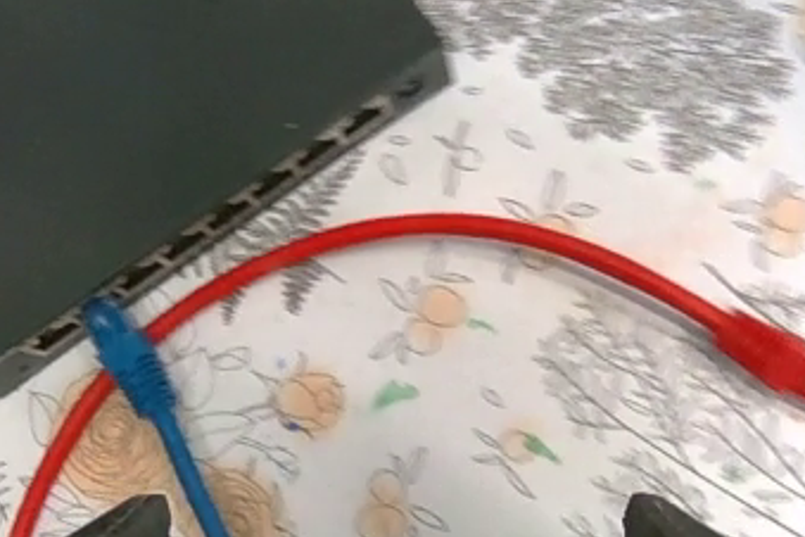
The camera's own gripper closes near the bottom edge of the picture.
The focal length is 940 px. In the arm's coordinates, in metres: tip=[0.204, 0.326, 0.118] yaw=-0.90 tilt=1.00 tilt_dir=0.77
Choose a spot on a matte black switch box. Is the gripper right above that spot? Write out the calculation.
Matte black switch box: pixel (110, 91)
Spot straight below the gripper: (458, 518)
Offset right in the picture ≈ -0.089 m
Offset up in the picture ≈ 0.111 m
Picture right, in the arm's axes = (cos(yaw), sin(yaw)) = (cos(-0.90), sin(-0.90)) = (0.622, -0.783)
Picture up, in the arm's axes = (-sin(yaw), cos(yaw)) = (0.783, 0.622)
Move = offset right · picture right + offset up · picture up = -0.089 · (0.622, -0.783) + 0.111 · (0.783, 0.622) = (0.032, 0.139) m
Target = tip + move = (0.204, 0.326) + (0.032, 0.139) = (0.236, 0.465) m
Length of the move = √(0.032² + 0.139²) = 0.143 m
Lined up (within 0.02 m)? 0.143 ≥ 0.02, so no
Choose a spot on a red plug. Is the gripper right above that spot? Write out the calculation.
Red plug: pixel (775, 355)
Spot straight below the gripper: (458, 518)
Offset right in the picture ≈ 0.080 m
Offset up in the picture ≈ 0.041 m
Picture right, in the arm's axes = (cos(yaw), sin(yaw)) = (cos(-0.90), sin(-0.90)) = (0.622, -0.783)
Picture up, in the arm's axes = (-sin(yaw), cos(yaw)) = (0.783, 0.622)
Move = offset right · picture right + offset up · picture up = 0.080 · (0.622, -0.783) + 0.041 · (0.783, 0.622) = (0.082, -0.037) m
Target = tip + move = (0.204, 0.326) + (0.082, -0.037) = (0.286, 0.289) m
Length of the move = √(0.082² + (-0.037)²) = 0.090 m
Lined up (within 0.02 m)? 0.090 ≥ 0.02, so no
